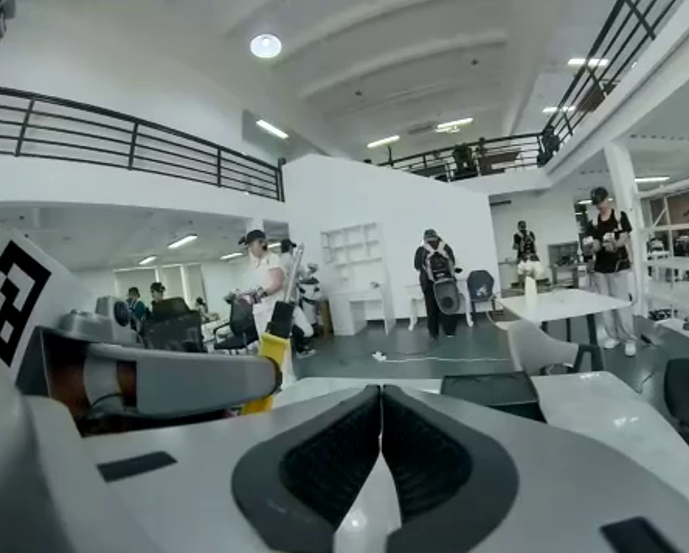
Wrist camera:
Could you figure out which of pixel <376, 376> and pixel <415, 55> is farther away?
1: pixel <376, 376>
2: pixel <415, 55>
2
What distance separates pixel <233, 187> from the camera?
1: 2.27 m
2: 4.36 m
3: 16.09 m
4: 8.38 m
2
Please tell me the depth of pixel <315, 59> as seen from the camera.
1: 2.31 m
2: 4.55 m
2
